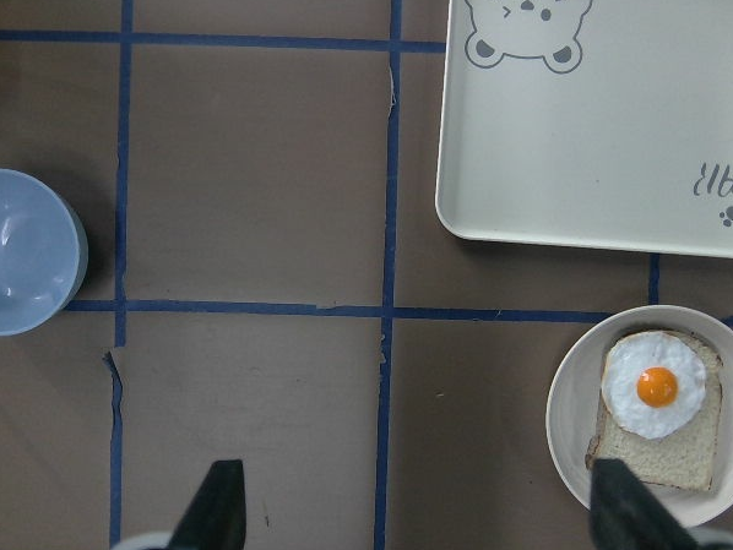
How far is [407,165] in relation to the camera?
0.51 m

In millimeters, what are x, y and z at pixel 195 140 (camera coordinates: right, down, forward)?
(-153, -121, 508)

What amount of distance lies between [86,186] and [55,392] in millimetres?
188

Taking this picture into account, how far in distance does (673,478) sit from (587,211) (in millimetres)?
247

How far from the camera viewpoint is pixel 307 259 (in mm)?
511

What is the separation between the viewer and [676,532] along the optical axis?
111mm

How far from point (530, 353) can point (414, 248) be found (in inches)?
5.57

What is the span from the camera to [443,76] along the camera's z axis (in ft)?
1.66

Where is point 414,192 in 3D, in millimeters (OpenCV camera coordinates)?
(44, -74, 509)

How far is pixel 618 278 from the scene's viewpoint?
0.51 meters

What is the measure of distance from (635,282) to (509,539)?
26.1 cm

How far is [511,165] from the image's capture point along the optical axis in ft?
1.66

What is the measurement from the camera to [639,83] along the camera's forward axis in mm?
504

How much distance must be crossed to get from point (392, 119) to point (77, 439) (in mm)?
406

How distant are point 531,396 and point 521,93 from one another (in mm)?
273

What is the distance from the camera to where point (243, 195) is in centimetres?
50.9

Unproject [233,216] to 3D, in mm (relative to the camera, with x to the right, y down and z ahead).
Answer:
(-119, -53, 510)

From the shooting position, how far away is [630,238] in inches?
20.00
